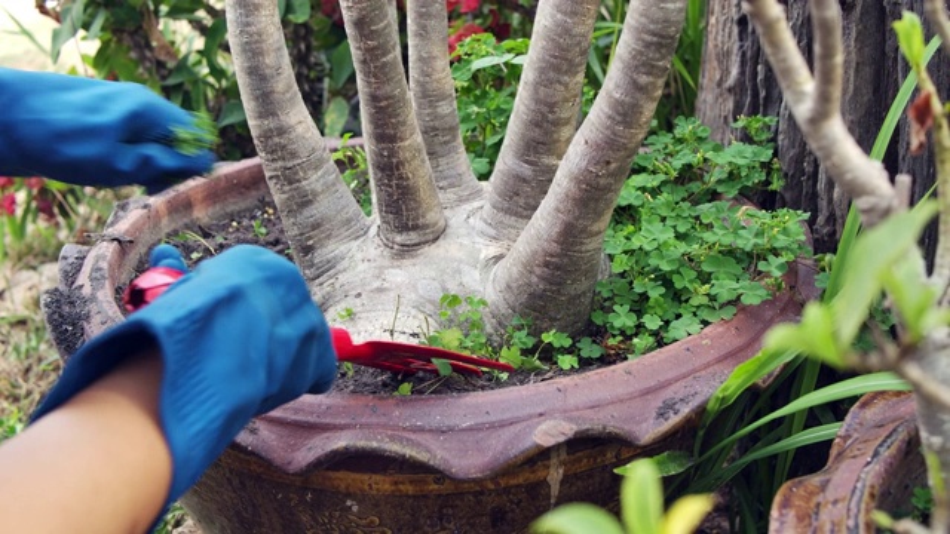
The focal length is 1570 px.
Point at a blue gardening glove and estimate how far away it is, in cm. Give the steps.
Pixel: (217, 352)
Edges: (33, 417), (312, 304)
Span in pixels = sqrt((312 - 33)**2 + (417 - 304)**2) = 301 px
Physical span ~ 18.0 cm
Depth = focal length * physical span / span in pixels = 1570 * 18.0 / 301 = 93.9 cm
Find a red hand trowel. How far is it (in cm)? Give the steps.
Pixel: (342, 338)
Edges: (131, 285), (514, 368)
Span in pixels = sqrt((514 - 131)**2 + (368 - 285)**2) = 392 px
Physical span ~ 29.3 cm
Depth = focal length * physical span / span in pixels = 1570 * 29.3 / 392 = 117.3 cm
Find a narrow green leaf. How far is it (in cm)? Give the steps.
Pixel: (818, 401)
Edges: (696, 460), (894, 374)
Span in pixels = sqrt((894 - 696)**2 + (460 - 374)**2) = 216 px
Physical span ~ 15.2 cm
Depth = focal length * physical span / span in pixels = 1570 * 15.2 / 216 = 110.5 cm
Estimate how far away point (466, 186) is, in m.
1.427
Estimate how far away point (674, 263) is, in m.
1.270
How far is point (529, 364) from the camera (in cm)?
122.5
